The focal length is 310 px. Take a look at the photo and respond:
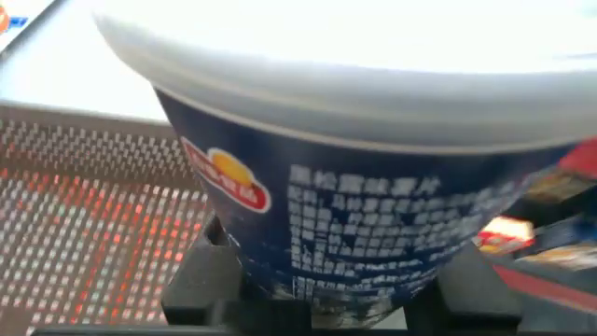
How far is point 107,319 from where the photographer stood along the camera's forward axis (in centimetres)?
26.8

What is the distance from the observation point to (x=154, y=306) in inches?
10.86
